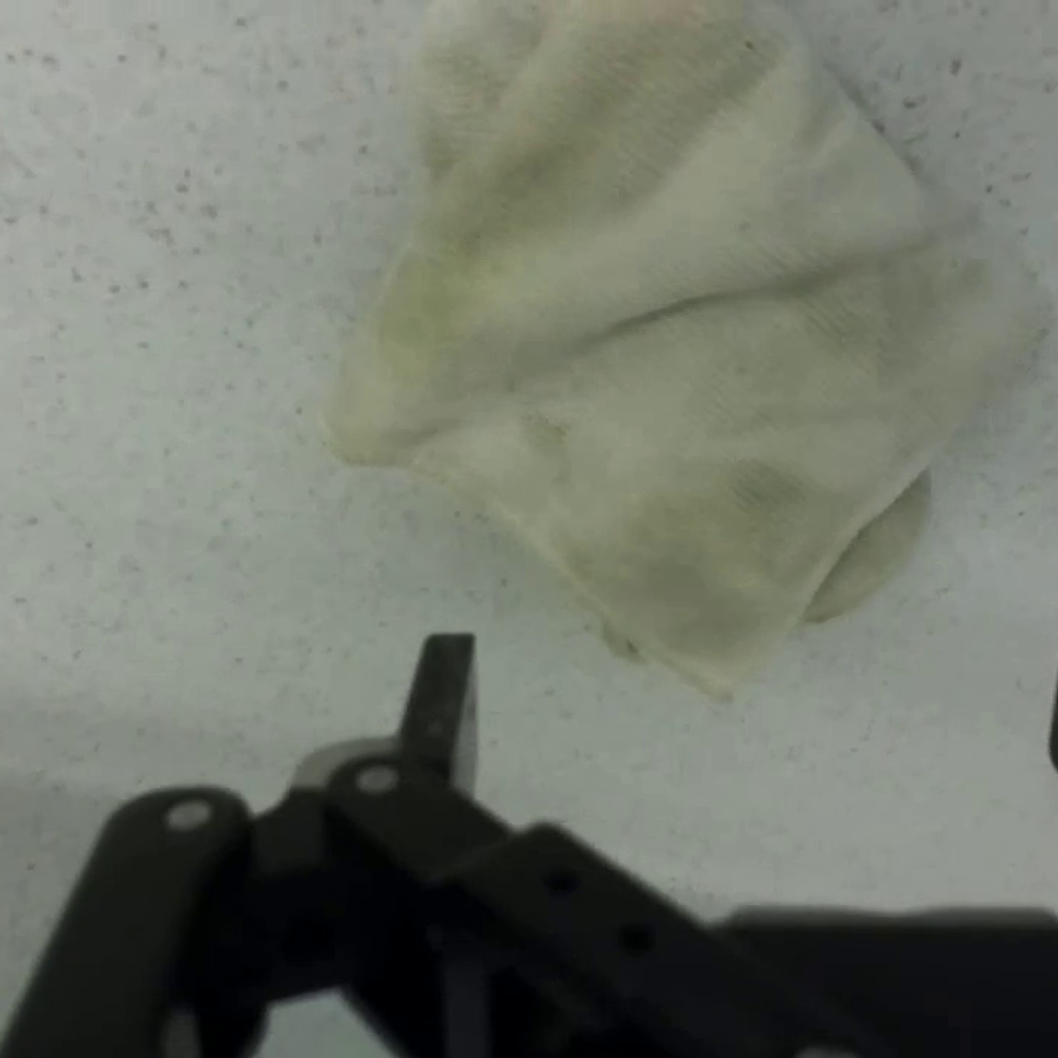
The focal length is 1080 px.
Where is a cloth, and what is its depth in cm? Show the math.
Location: (701, 321)
Opposite edges: (508, 523), (812, 58)
Apparent span = √((812 - 508)² + (523 - 58)²) = 556 px
Real span ≈ 13.1 cm
Depth = focal length · real span / apparent span = 1080 · 13.1 / 556 = 25.4 cm
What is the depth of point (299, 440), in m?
0.272
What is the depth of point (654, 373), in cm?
25.7
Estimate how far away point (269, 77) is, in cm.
21.0
